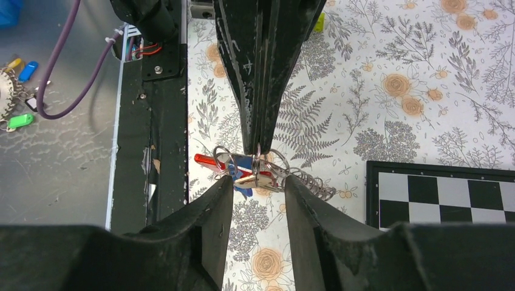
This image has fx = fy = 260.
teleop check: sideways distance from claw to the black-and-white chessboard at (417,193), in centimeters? Roughly 20.1 cm to the right for the black-and-white chessboard at (417,193).
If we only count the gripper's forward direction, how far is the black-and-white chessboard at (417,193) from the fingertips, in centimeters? About 8.7 cm.
